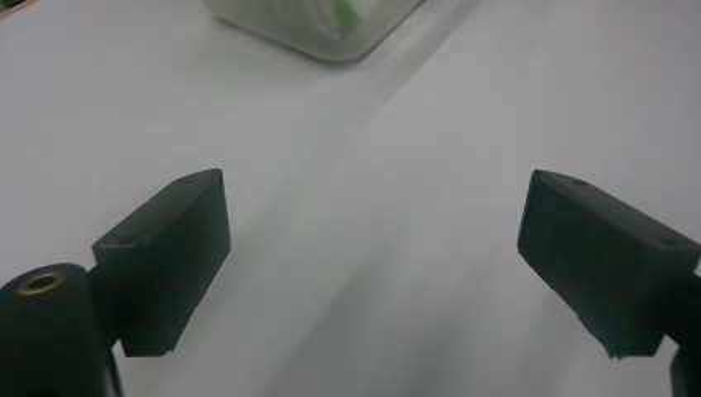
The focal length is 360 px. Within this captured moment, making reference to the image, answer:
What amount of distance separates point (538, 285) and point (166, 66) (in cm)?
23.8

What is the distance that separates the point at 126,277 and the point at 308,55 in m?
0.183

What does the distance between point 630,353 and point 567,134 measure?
125 mm

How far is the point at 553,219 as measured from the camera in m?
0.085

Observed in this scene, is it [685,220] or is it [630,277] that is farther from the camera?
[685,220]

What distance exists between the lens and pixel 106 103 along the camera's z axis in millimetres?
212

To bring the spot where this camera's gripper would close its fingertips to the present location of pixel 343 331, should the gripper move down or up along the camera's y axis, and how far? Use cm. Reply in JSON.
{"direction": "down", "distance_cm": 4.5}

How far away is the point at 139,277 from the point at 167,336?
0.015 metres

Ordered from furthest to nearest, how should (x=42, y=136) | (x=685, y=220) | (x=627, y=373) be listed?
(x=42, y=136) > (x=685, y=220) > (x=627, y=373)

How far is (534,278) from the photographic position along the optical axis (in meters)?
0.132

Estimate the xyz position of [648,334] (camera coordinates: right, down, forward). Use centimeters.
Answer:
(5.6, 2.5, 6.6)

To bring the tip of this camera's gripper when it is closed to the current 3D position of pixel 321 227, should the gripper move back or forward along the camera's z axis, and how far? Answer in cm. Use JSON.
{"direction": "forward", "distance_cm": 4.0}

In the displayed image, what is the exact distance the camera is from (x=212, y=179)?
94mm

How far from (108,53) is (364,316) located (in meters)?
0.247

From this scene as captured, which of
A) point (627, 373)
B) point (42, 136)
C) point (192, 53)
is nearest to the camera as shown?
point (627, 373)

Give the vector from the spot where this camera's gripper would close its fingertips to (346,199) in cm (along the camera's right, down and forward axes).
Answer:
(-1.2, -0.2, 4.6)

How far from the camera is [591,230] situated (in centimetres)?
7.4

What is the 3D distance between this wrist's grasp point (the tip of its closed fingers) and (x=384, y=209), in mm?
42

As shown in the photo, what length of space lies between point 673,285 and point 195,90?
223 mm

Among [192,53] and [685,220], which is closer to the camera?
[685,220]

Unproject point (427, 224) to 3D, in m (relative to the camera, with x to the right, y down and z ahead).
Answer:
(0.032, 0.010, 0.148)

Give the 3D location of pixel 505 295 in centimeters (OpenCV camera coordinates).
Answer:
(5.6, 3.5, 12.9)

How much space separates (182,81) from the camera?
0.709ft

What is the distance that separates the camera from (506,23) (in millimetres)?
218

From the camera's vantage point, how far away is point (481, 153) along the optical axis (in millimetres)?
166

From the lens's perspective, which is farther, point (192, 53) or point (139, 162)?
point (192, 53)

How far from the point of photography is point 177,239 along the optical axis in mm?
78
